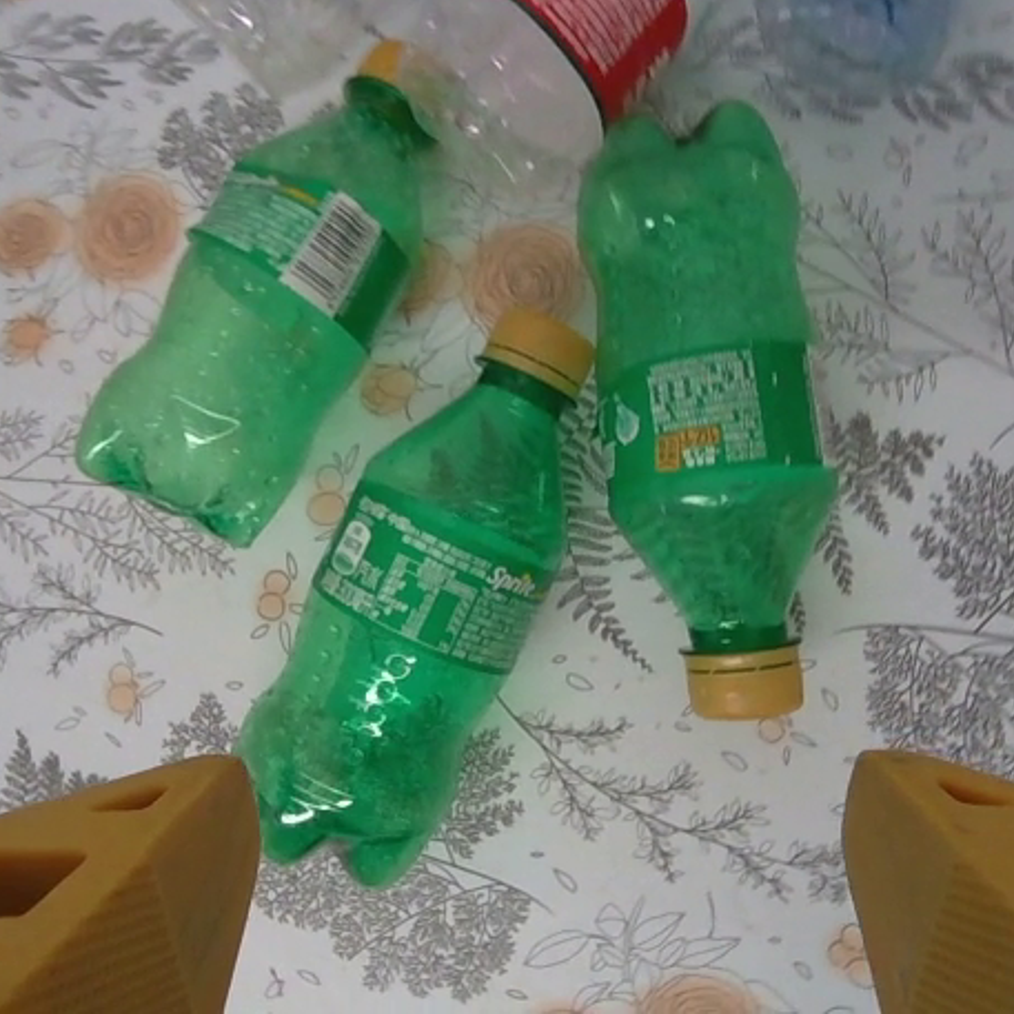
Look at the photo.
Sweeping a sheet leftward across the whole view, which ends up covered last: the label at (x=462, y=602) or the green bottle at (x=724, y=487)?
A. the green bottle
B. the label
B
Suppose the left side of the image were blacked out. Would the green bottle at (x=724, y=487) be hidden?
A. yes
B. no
B
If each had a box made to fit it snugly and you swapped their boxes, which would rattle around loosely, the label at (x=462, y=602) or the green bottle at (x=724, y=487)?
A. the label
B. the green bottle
A
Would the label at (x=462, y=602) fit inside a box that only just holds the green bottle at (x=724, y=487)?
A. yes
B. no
A
